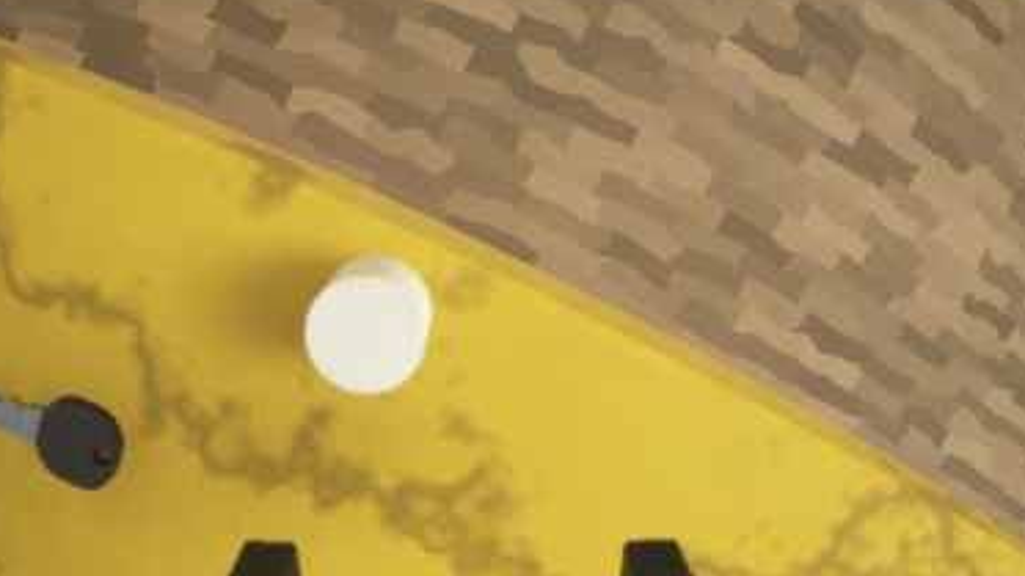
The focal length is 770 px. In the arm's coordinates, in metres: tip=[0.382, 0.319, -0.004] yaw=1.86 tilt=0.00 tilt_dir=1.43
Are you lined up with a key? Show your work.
Key: at (56, 434)
Spot straight below the gripper: (461, 473)
Error right in the picture ≈ -0.083 m
Error up in the picture ≈ 0.010 m
Picture right, in the arm's axes = (cos(yaw), sin(yaw)) = (cos(1.86), sin(1.86)) = (-0.285, 0.958)
Picture up, in the arm's axes = (-sin(yaw), cos(yaw)) = (-0.958, -0.285)
Move = error right × picture right + error up × picture up = -0.083 × (-0.285, 0.958) + 0.010 × (-0.958, -0.285) = (0.014, -0.082) m
Goal = tip + move = (0.382, 0.319) + (0.014, -0.082) = (0.396, 0.237) m
Length of the move = √(0.014² + (-0.082)²) = 0.083 m
Lined up (within 0.02 m)? 0.083 ≥ 0.02, so no
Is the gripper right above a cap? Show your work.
Cap: at (370, 326)
Spot straight below the gripper: (461, 473)
Error right in the picture ≈ -0.014 m
Error up in the picture ≈ 0.034 m
Picture right, in the arm's axes = (cos(yaw), sin(yaw)) = (cos(1.86), sin(1.86)) = (-0.285, 0.958)
Picture up, in the arm's axes = (-sin(yaw), cos(yaw)) = (-0.958, -0.285)
Move = error right × picture right + error up × picture up = -0.014 × (-0.285, 0.958) + 0.034 × (-0.958, -0.285) = (-0.029, -0.023) m
Goal = tip + move = (0.382, 0.319) + (-0.029, -0.023) = (0.353, 0.296) m
Length of the move = √((-0.029)² + (-0.023)²) = 0.037 m
Lined up (within 0.02 m)? 0.037 ≥ 0.02, so no
